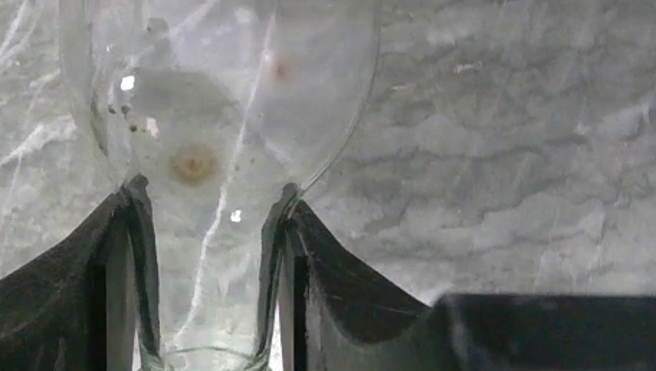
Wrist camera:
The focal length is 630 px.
### Depth estimate for the surface at (245, 209), please. Use a full sentence.
The distance from the camera to the surface at (245, 209) is 11.8cm.

### Okay, the surface at (186, 347) versus the surface at (307, 331): which one's closer to the camera? Use a full sentence.
The surface at (186, 347) and the surface at (307, 331) differ in depth, and the closer of them is the surface at (307, 331).

### Checking: how far is the surface at (245, 209) from the surface at (186, 347)? Use a full sentence.
The surface at (245, 209) and the surface at (186, 347) sit about 3.2cm from each other.

### Give me the difference in range between the surface at (189, 265) and the surface at (357, 311), the first being farther. Use a full sentence.
Measured from the camera, the surface at (189, 265) sits behind the surface at (357, 311) by 3.9cm.

### In this picture, how far from the camera is the surface at (199, 40)? Use a full sentence.
The surface at (199, 40) has a depth from the camera of 10.1cm.

